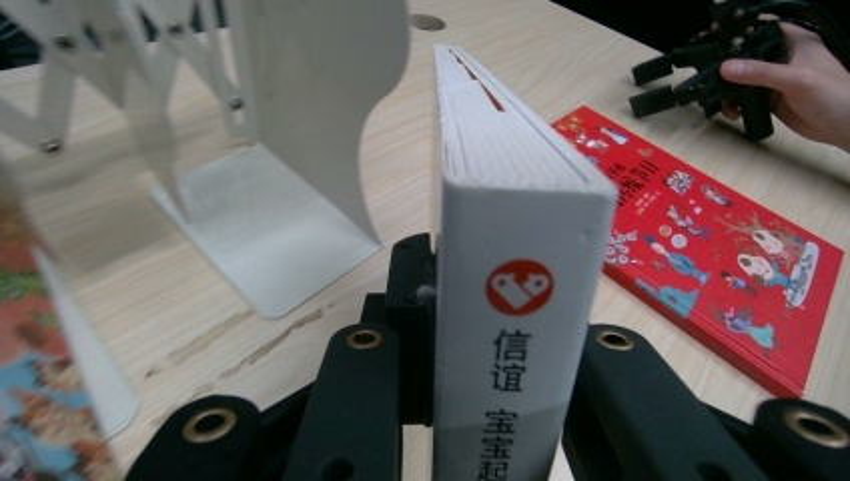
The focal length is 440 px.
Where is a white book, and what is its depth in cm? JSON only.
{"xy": [530, 197], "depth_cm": 4.6}
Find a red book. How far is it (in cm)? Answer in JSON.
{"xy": [726, 267], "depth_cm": 30.6}
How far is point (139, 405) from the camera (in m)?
0.195
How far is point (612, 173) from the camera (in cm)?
36.2
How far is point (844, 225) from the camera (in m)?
0.381
